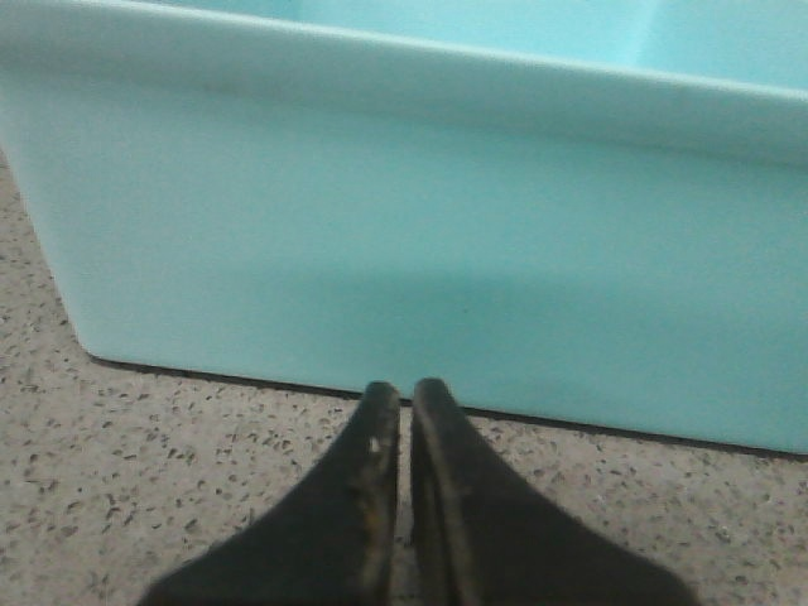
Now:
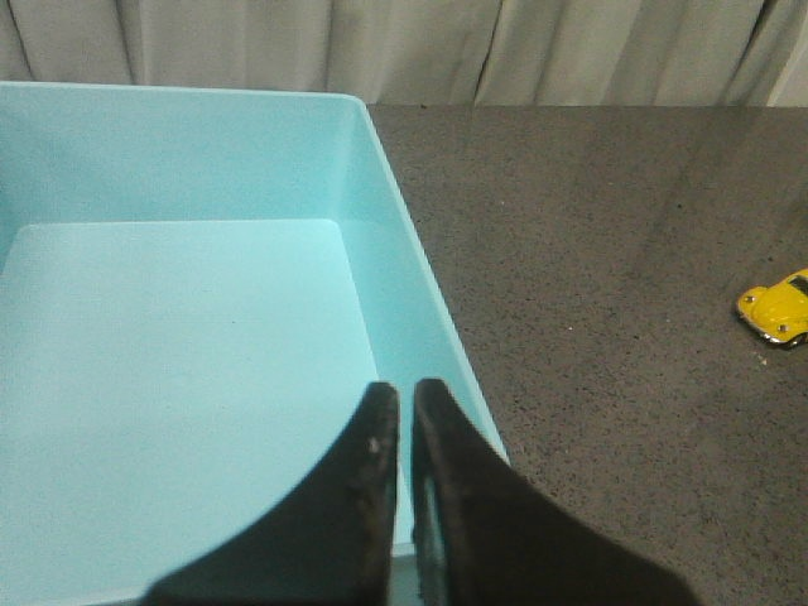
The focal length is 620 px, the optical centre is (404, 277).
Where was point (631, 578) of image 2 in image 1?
on the gripper
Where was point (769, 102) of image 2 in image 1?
out of view
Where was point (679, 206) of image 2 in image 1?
out of view
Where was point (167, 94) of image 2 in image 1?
out of view
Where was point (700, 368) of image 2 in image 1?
out of view
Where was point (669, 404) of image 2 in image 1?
out of view
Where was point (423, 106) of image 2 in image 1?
hidden
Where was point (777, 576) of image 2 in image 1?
out of view
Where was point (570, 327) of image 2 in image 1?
out of view
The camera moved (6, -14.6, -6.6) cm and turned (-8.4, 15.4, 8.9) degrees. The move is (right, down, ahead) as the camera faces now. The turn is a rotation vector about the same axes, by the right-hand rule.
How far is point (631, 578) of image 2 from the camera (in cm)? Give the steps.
Same point in image 1: it moves with the camera, so can't triangulate
Depth by eye ≈ 5.3 cm
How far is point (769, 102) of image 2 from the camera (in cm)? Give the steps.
Same point in image 1: out of view, so can't triangulate
Depth by eye ≈ 81.7 cm
